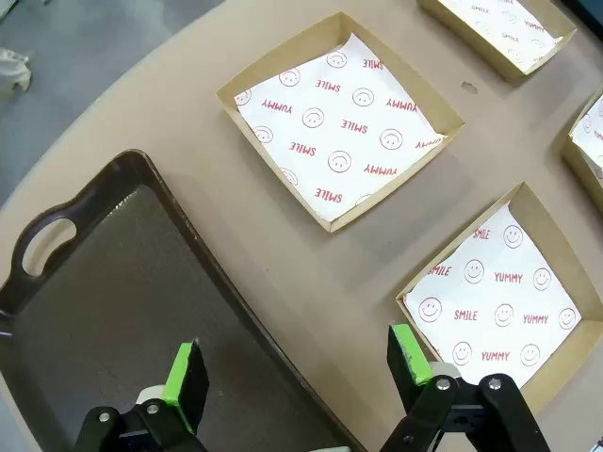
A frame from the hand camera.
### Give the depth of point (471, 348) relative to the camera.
~0.222 m

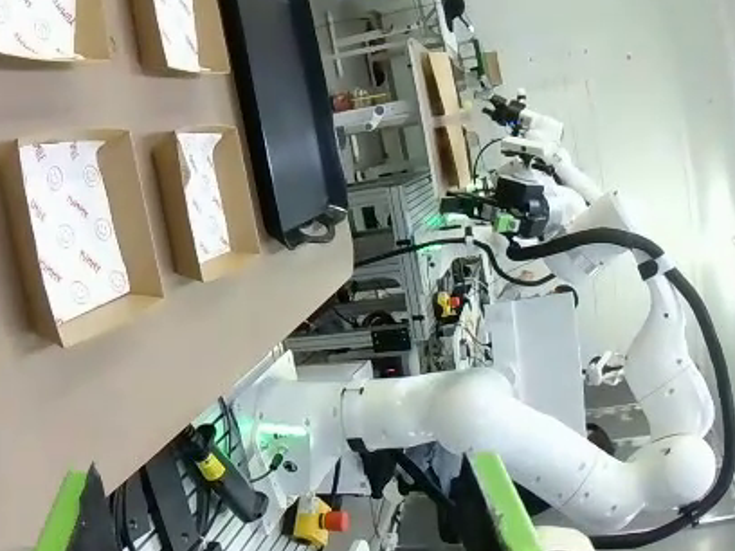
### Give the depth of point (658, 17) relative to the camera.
~4.025 m

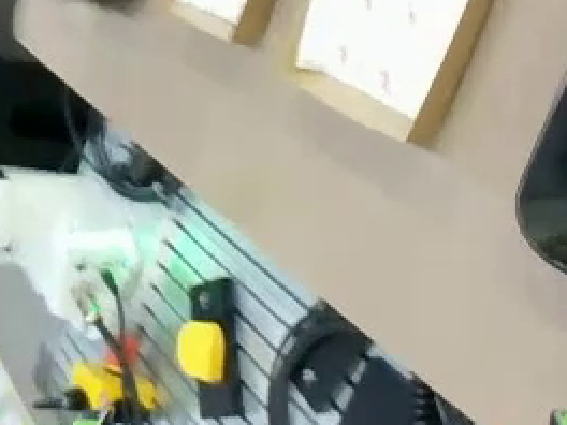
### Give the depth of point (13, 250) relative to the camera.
~0.895 m

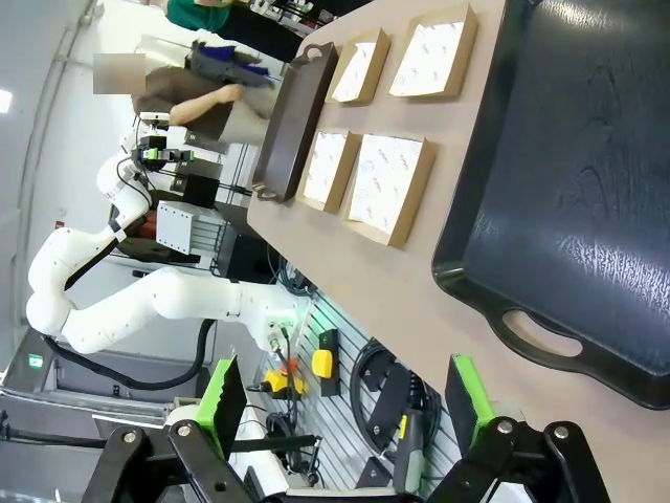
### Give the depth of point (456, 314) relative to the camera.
~0.394 m

